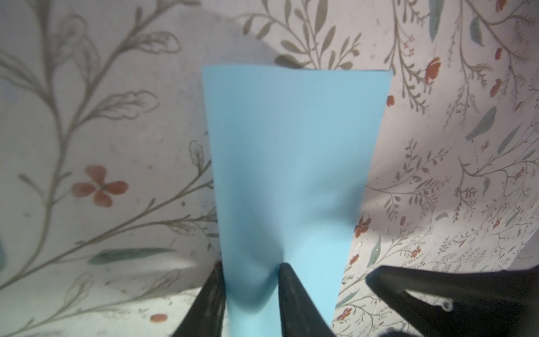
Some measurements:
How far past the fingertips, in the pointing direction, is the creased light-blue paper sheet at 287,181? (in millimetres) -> About 14mm along the axis.
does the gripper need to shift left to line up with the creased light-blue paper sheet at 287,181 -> no
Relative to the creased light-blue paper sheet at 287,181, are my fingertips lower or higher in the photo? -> In the photo, the fingertips appear lower than the creased light-blue paper sheet at 287,181.
